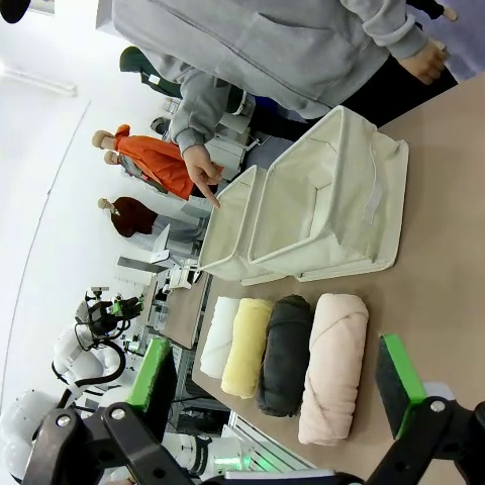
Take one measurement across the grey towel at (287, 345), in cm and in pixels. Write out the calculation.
Actual size ≈ 21.4 cm
Edge pixels: (275, 417), (296, 295)
Size in pixels = √((296 - 275)² + (417 - 295)²) = 124 px
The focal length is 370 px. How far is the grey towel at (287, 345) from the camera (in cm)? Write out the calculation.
Depth = focal length · actual size / size in pixels = 370 · 21.4 / 124 = 63.9 cm
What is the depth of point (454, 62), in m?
1.556
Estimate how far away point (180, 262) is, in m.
2.623
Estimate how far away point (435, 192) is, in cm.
47.8
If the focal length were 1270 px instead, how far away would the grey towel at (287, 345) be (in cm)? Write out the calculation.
Depth = focal length · actual size / size in pixels = 1270 · 21.4 / 124 = 219.2 cm
